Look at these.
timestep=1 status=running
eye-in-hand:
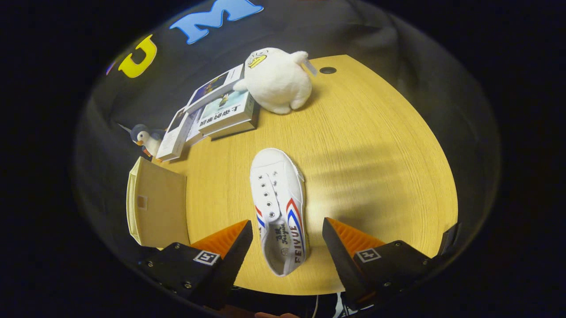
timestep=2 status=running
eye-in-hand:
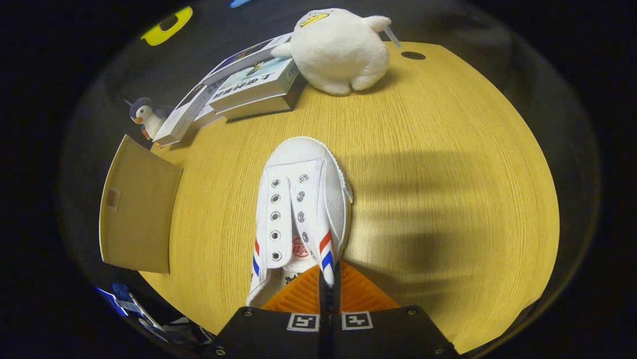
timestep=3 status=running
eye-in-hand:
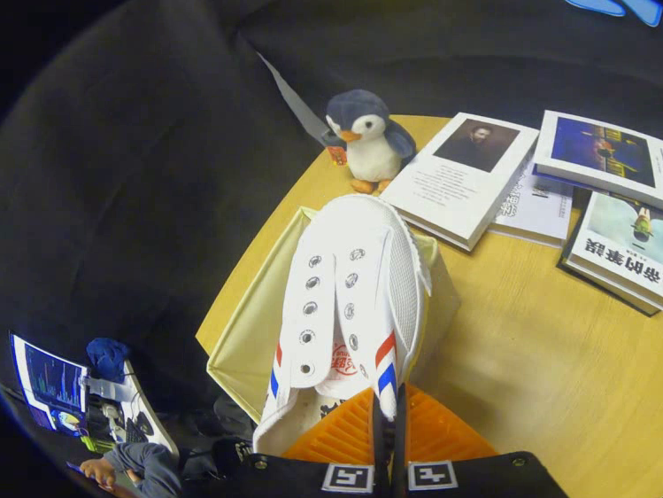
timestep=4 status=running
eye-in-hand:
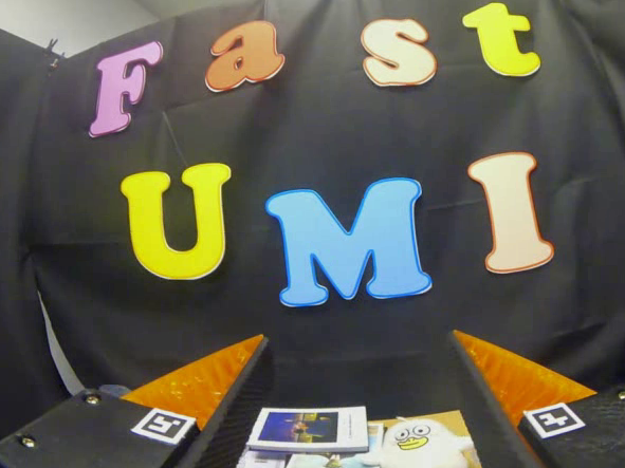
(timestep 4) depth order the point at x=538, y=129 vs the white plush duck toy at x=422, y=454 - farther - the point at x=538, y=129
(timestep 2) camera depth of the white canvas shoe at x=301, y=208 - 14 centimeters
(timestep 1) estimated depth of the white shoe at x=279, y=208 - 21 centimeters
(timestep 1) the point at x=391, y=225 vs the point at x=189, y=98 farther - the point at x=189, y=98
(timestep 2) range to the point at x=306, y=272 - 12 centimeters
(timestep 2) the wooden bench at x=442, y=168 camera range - 16 centimeters
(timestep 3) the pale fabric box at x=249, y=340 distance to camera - 35 centimeters
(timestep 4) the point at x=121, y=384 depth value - 91 centimeters
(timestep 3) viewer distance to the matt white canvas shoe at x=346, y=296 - 14 centimeters
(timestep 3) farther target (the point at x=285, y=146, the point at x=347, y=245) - the point at x=285, y=146
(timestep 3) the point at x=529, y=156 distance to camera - 37 centimeters
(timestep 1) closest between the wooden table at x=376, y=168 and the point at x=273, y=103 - the wooden table at x=376, y=168
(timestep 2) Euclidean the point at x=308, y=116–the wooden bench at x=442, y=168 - 19 centimeters
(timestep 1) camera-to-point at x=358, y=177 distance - 23 centimeters
